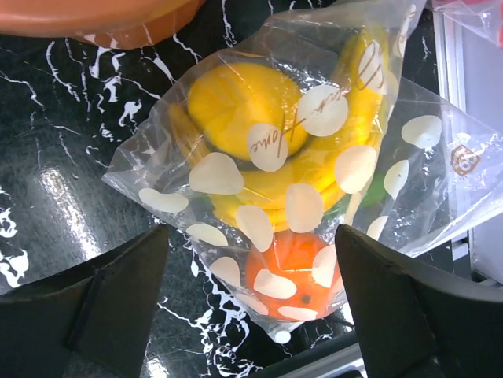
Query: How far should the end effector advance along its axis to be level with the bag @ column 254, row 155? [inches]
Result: ~1.6 inches
